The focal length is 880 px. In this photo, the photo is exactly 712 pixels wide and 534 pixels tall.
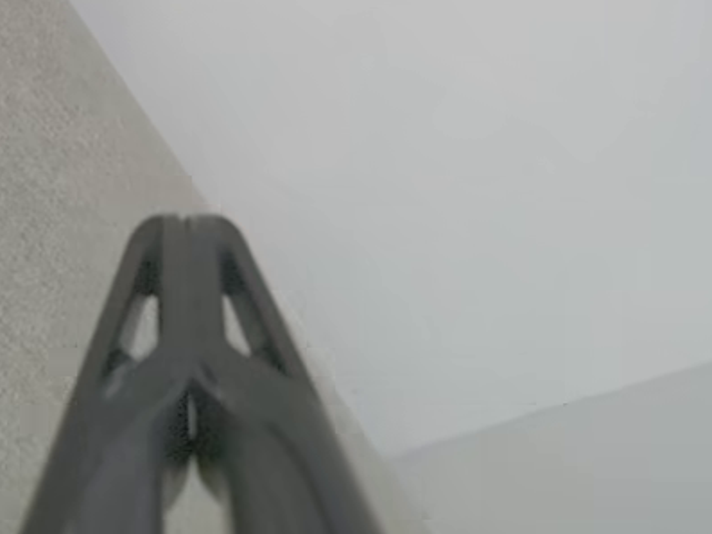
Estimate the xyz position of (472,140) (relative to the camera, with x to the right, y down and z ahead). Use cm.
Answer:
(7.9, -8.9, 62.9)

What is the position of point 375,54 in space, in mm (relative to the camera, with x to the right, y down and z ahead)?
(13, -141, 580)

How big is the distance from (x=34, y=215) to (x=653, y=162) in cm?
47.9

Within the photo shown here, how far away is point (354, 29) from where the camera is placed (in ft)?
1.86

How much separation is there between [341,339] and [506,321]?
13.1cm

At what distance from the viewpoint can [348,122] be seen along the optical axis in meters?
0.62

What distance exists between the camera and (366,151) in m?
0.63

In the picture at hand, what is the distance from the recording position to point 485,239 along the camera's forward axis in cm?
68.9

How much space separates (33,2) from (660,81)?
16.52 inches

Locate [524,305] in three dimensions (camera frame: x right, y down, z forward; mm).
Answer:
(127, 26, 737)

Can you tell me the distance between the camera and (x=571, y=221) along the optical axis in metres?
0.68

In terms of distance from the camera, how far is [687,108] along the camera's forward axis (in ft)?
2.01

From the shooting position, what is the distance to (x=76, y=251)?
29.3 centimetres

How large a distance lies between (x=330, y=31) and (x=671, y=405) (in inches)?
17.75

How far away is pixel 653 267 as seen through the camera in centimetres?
70.9

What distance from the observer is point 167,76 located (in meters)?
0.58
